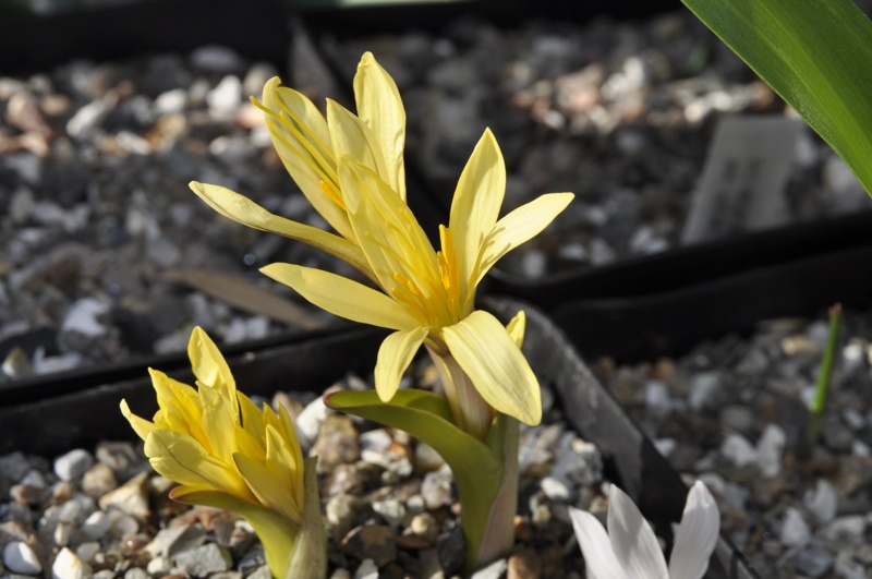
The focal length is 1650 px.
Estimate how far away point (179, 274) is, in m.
0.316
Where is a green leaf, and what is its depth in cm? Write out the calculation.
Pixel: (444, 441)
Edge pixels: (365, 390), (494, 497)
Apparent span = sqrt((494 - 365)^2 + (497 - 390)^2) = 168 px
True span: about 2.2 cm
Depth = focal length * true span / apparent span = 1650 * 2.2 / 168 = 21.6 cm
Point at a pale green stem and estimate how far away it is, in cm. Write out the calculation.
Pixel: (504, 445)
Edge pixels: (449, 353), (499, 556)
Apparent span = sqrt((499 - 449)^2 + (556 - 353)^2) = 209 px
True span: about 2.8 cm
Depth = focal length * true span / apparent span = 1650 * 2.8 / 209 = 22.1 cm
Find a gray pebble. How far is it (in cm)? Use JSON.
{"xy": [177, 540], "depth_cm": 24.0}
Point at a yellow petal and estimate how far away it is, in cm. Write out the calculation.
Pixel: (279, 225)
Edge pixels: (190, 185), (368, 266)
Apparent span = sqrt((368 - 190)^2 + (266 - 185)^2) = 196 px
True span: about 2.4 cm
Depth = focal length * true span / apparent span = 1650 * 2.4 / 196 = 20.2 cm
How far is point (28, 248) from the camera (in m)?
0.326
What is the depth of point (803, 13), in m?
0.214
